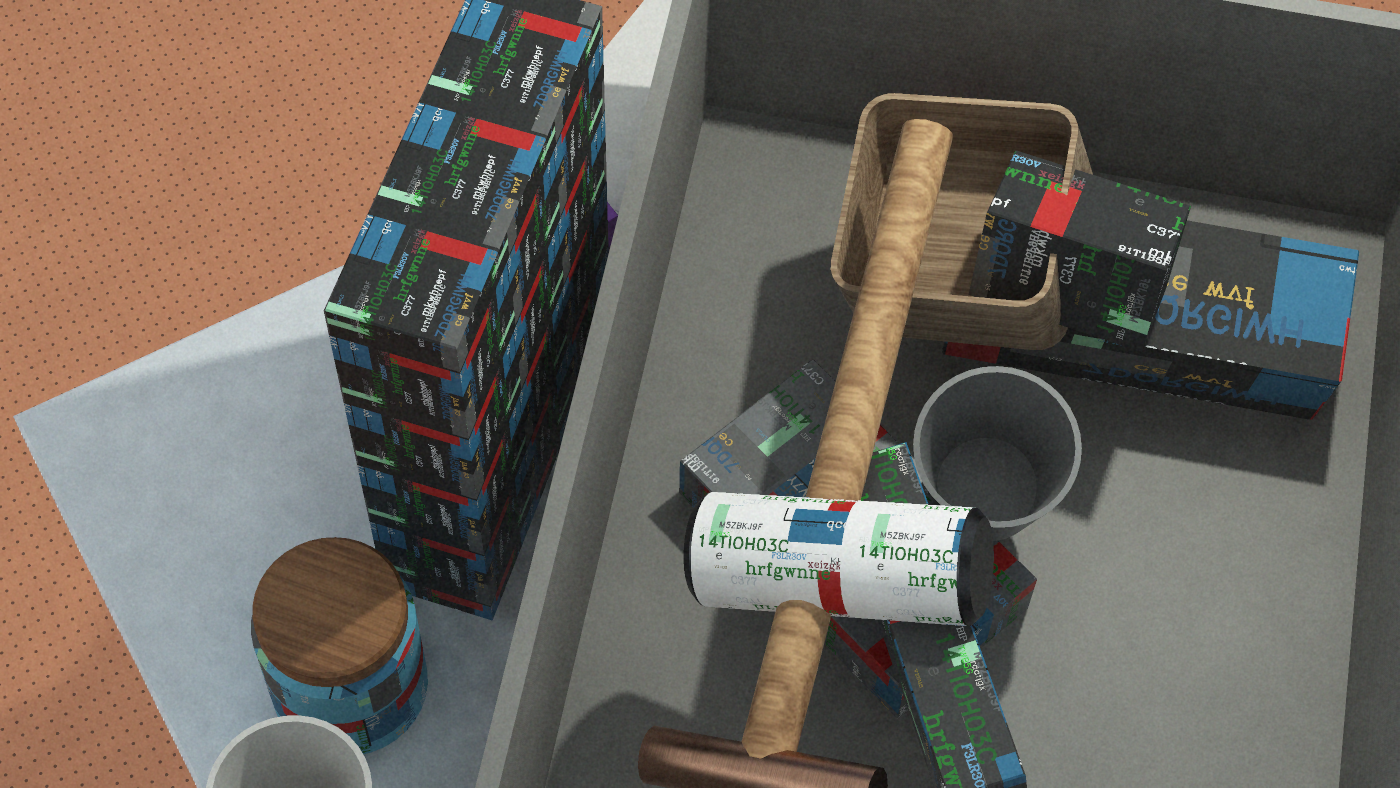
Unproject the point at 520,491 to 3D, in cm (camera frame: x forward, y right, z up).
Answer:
(128.9, -8.9, -4.8)

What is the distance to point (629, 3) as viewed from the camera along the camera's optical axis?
2.252 m

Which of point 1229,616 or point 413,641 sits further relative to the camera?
point 1229,616

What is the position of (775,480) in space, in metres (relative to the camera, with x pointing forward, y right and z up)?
(1.310, 0.038, -0.043)

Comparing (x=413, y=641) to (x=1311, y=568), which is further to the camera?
(x=1311, y=568)

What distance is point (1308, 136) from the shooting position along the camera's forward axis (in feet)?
4.529

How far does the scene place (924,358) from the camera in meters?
1.388

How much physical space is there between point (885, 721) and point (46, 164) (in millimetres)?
1135

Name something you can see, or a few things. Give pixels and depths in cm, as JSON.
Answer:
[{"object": "hammer", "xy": [829, 480], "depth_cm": 119.4}, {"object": "box", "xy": [477, 295], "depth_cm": 108.1}]

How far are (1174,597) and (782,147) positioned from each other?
1.097ft

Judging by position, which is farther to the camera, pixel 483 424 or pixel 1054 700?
pixel 1054 700

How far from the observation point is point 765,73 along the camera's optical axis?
4.679 feet

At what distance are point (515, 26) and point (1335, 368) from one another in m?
0.455

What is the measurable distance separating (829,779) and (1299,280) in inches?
15.00

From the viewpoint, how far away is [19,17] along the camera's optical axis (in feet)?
7.328

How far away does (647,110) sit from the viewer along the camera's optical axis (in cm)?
125.9

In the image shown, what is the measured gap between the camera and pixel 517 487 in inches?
50.34

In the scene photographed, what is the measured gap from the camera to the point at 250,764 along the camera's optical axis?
3.951 feet
